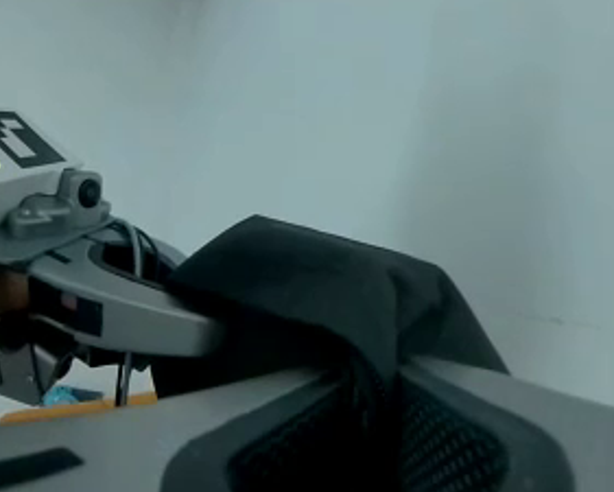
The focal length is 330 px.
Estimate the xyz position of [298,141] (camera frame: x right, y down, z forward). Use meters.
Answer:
(-0.024, -0.223, 0.690)

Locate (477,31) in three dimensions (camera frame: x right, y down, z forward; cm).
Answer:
(22.9, -29.6, 35.3)

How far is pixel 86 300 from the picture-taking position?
0.15m

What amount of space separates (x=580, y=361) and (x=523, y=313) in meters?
0.09

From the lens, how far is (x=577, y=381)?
11.34 inches

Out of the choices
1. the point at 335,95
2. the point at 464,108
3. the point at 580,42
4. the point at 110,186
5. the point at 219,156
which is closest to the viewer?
the point at 580,42

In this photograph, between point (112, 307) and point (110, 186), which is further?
point (110, 186)

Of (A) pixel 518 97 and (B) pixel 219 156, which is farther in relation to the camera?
(B) pixel 219 156

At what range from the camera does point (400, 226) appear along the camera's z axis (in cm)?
48.4

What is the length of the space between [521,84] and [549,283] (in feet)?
0.81

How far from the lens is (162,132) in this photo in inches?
59.29

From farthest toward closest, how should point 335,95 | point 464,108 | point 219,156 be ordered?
point 219,156, point 335,95, point 464,108

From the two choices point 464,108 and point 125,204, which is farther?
point 125,204

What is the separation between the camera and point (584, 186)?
10.73 inches

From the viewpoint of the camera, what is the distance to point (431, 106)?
1.396 feet

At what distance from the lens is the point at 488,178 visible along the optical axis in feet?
1.20

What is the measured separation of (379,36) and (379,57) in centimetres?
4.6

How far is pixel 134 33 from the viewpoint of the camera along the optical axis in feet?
4.41

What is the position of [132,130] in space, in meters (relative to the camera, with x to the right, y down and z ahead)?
(-0.819, -0.494, 1.423)

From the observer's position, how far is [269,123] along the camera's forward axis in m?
0.78

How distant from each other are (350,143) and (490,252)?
12.37 inches

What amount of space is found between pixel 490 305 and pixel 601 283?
13.8 cm

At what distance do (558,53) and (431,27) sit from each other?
8.37 inches
